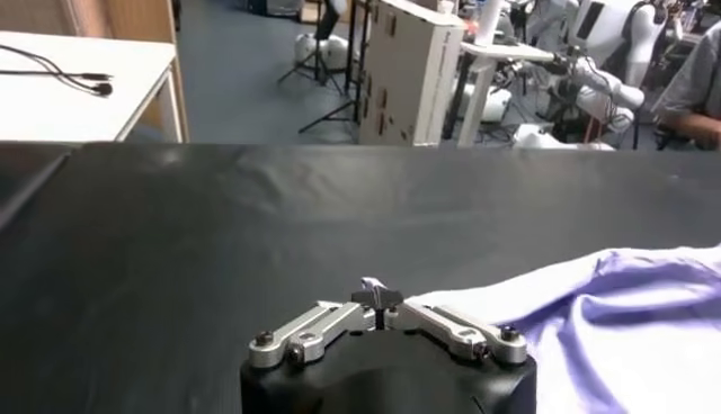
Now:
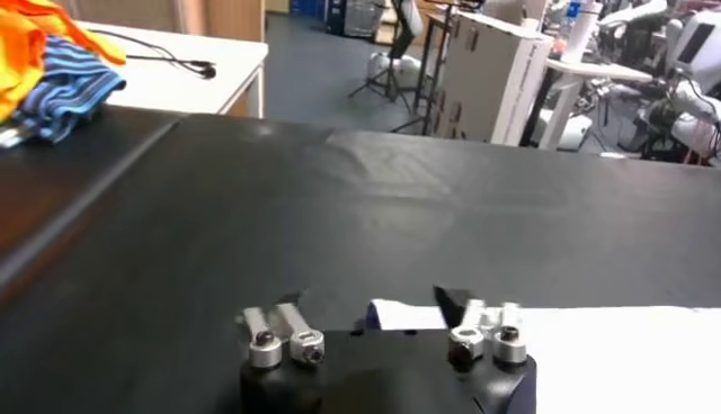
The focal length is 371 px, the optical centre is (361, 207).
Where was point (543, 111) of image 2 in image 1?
[467, 86]
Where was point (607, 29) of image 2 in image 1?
[518, 6]
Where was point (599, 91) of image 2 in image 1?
[514, 67]
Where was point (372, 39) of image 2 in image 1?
[297, 18]
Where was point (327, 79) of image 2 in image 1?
[252, 65]
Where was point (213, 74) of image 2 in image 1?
[109, 90]
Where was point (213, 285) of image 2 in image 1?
[117, 353]
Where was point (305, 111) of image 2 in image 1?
[232, 102]
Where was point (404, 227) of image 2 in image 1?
[319, 254]
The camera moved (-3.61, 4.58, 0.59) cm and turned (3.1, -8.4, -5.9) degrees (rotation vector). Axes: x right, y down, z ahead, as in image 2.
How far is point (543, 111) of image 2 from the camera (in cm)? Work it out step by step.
In image 1: (467, 86)
Lens distortion: small
Without the rotation = (467, 86) rotated by (-3.1, 8.4, 5.9) degrees = (538, 116)
Shift in x = 538 - 543 = -5 px, too small to triangulate
Depth by eye: about 267.3 cm
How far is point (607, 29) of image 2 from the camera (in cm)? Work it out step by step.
In image 1: (518, 6)
Lens distortion: small
Without the rotation = (518, 6) rotated by (-3.1, 8.4, 5.9) degrees = (602, 37)
Shift in y = 37 - 29 = 8 px, too small to triangulate
Depth by eye: about 242.9 cm
